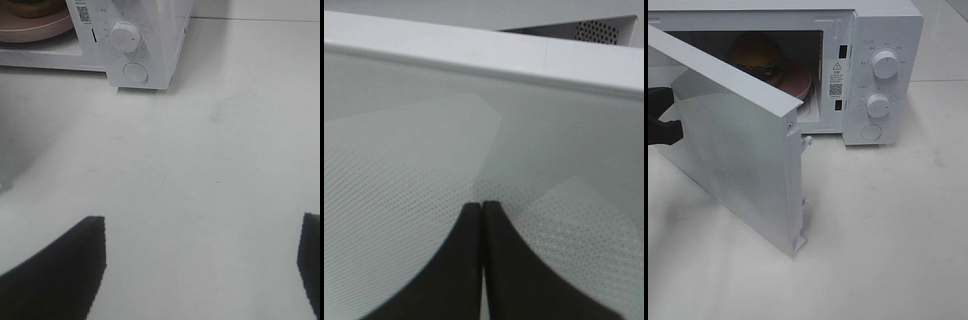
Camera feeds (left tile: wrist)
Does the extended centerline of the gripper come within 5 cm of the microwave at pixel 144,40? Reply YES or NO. NO
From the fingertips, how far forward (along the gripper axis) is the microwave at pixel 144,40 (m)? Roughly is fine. Around 0.38 m forward.
